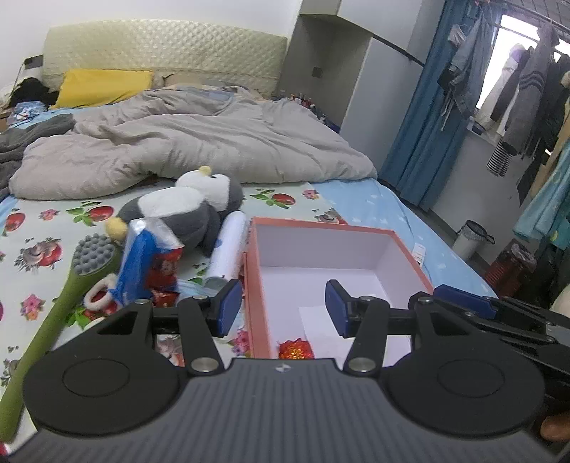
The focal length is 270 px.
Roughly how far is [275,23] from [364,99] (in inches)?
36.57

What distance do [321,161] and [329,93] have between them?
1.410 meters

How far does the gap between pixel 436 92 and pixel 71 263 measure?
2608mm

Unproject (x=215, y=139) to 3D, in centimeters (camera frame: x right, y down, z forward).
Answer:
(-20.8, -25.8, 76.3)

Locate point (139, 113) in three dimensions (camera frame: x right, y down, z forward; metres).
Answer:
(-0.530, -0.408, 0.813)

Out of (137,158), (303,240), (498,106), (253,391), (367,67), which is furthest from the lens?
(367,67)

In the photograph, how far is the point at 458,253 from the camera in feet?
6.029

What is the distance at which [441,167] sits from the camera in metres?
2.021

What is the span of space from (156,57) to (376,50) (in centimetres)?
156.8

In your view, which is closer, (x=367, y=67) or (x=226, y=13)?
(x=226, y=13)

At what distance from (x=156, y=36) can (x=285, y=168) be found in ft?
4.791

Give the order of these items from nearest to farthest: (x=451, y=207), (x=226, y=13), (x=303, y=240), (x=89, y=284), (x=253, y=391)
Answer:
1. (x=253, y=391)
2. (x=89, y=284)
3. (x=303, y=240)
4. (x=226, y=13)
5. (x=451, y=207)

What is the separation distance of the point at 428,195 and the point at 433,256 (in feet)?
5.793

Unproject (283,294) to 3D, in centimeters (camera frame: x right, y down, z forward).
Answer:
(-0.1, 13.1, 49.1)

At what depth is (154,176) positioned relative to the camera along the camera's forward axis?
690 mm

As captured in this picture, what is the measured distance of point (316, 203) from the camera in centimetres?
79.5

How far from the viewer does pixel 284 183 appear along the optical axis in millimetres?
851

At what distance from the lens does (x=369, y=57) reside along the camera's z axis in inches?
63.93

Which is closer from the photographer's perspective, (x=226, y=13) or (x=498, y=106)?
(x=498, y=106)

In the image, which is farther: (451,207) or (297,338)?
(451,207)

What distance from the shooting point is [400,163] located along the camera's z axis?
2.387 m

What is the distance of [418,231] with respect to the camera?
0.820 meters

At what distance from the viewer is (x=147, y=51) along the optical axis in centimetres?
133.4
